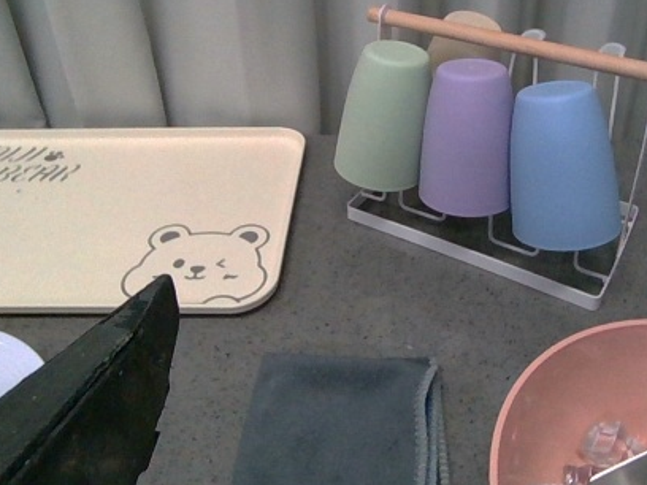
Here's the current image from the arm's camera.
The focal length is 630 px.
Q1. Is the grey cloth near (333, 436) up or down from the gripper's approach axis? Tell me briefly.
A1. It's down.

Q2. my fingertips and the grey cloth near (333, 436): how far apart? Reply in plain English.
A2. Straight-line range from the fingertips to the grey cloth near (333, 436): 31.3 cm.

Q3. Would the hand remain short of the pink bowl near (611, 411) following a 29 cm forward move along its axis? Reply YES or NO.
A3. NO

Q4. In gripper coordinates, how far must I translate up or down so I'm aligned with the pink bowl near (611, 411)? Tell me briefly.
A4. Move the gripper 22.2 cm down.

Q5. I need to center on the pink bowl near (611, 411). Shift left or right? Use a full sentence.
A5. Relative to the end effector, the pink bowl near (611, 411) falls on the right.

